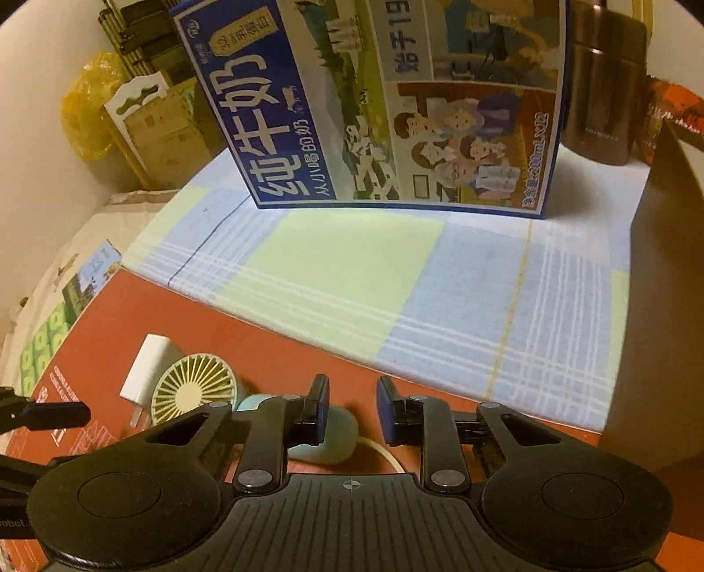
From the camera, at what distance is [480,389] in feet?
0.57

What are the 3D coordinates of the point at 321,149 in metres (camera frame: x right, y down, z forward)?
(-0.023, -0.125, 0.246)

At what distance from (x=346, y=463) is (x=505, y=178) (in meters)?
0.23

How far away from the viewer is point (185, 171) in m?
1.00

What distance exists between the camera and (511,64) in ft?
0.48

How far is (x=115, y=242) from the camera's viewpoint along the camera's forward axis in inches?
36.79

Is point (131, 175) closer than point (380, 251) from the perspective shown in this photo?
No

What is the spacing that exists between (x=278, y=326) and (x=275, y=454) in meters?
0.17

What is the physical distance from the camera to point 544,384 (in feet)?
0.55

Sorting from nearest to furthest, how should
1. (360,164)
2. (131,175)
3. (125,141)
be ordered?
(360,164) → (125,141) → (131,175)

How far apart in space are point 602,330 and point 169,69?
1859 millimetres

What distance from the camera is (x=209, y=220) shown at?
33.5cm

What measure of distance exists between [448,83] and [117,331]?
35.3cm

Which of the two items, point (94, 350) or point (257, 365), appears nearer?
point (257, 365)

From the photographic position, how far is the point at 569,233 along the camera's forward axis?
8.93 inches

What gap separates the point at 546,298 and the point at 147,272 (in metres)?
0.37

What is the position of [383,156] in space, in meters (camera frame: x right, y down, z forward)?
(0.026, -0.116, 0.238)

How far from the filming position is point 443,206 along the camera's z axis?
10.35 inches

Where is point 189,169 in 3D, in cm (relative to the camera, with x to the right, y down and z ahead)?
(-55.7, -47.3, 98.5)

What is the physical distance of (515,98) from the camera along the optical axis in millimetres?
167

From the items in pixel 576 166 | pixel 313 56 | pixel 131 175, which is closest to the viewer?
pixel 313 56

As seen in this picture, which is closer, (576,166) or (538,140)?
(538,140)

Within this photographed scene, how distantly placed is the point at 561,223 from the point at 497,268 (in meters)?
0.09
